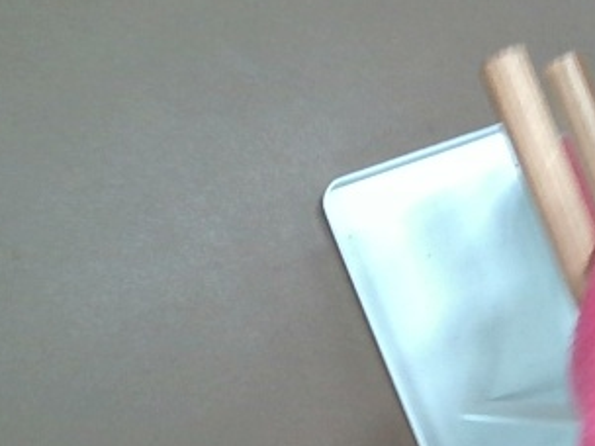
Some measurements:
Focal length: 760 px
Depth to the point at (449, 370), please.
33.1 cm
I need to know: is the point at (541, 294) over 70 cm from the camera? (Y/N)
N
Out of the point at (363, 36) and the point at (2, 280), which one is the farther away?
The point at (363, 36)
Looking at this photo, what's the depth of the point at (114, 67)?
33.7 cm
Along the viewing direction, how far away is the point at (14, 423)?
30.2 cm
